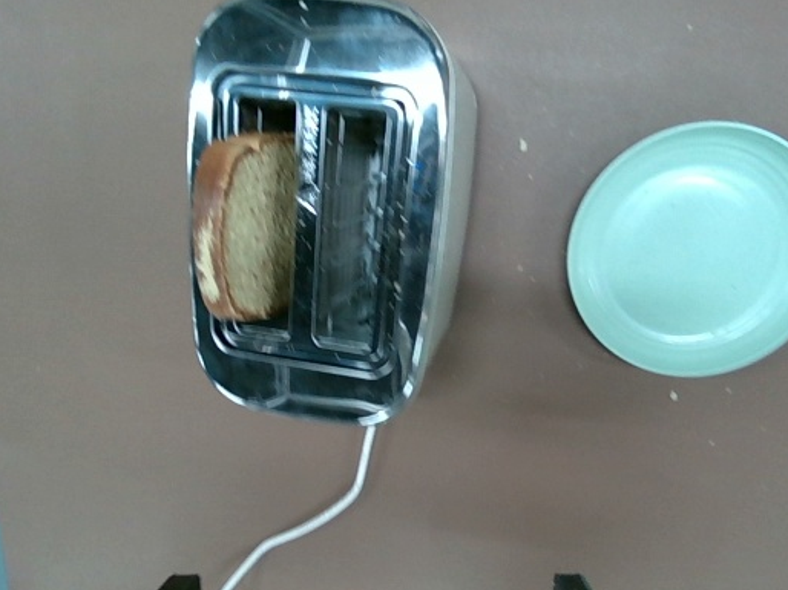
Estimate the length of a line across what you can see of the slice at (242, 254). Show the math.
Actual span ≈ 10.2 cm
Endpoints: (240, 321), (246, 135)
Span in pixels = √((246 - 240)² + (321 - 135)²) = 186 px
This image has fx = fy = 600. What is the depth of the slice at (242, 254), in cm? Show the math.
Depth = focal length · actual span / span in pixels = 600 · 10.2 / 186 = 32.9 cm
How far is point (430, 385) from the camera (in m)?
0.563
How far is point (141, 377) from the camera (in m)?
0.612
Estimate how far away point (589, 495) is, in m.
0.572
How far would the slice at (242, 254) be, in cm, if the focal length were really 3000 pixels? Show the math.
Depth = focal length · actual span / span in pixels = 3000 · 10.2 / 186 = 164.5 cm
